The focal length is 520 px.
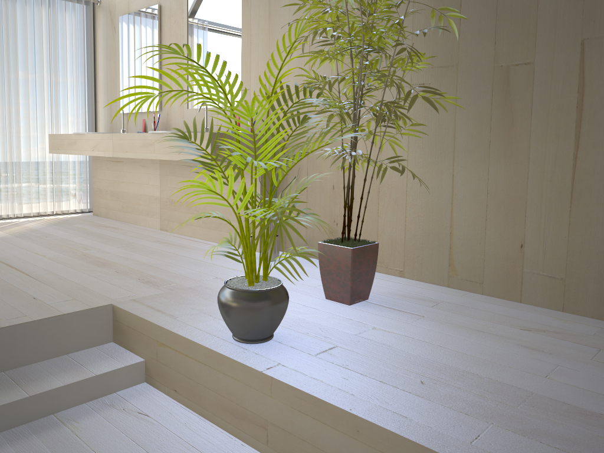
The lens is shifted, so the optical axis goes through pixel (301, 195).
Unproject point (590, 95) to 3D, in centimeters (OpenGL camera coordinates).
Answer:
(120, 41, -217)

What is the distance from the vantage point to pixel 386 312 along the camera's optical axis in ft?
7.31

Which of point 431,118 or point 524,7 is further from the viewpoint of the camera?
point 431,118

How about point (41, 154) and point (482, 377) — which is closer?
point (482, 377)

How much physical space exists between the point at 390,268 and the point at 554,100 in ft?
3.91

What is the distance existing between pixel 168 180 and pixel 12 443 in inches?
104

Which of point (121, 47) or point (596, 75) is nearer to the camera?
point (596, 75)

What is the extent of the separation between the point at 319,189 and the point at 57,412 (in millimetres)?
1861

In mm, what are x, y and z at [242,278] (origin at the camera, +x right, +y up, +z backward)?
(-221, -308, -1924)

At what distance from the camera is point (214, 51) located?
12.7ft

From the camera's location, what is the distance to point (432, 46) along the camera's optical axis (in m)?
2.65

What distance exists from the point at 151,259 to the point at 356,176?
4.40ft

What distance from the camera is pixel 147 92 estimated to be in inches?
70.0

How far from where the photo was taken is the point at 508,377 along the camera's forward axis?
1.61 m

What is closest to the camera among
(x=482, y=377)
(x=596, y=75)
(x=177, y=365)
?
(x=482, y=377)

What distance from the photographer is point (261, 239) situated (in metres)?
1.85

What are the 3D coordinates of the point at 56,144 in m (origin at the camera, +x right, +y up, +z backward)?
(-2.17, 0.45, -4.61)

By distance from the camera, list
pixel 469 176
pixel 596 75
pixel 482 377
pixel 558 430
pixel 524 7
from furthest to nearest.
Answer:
pixel 469 176 > pixel 524 7 > pixel 596 75 > pixel 482 377 > pixel 558 430

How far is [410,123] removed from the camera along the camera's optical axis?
9.06 feet

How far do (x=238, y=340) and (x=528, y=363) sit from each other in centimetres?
98

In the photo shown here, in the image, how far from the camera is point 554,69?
2.26 metres

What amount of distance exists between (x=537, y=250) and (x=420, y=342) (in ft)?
2.71

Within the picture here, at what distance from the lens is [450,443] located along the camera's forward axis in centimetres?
125
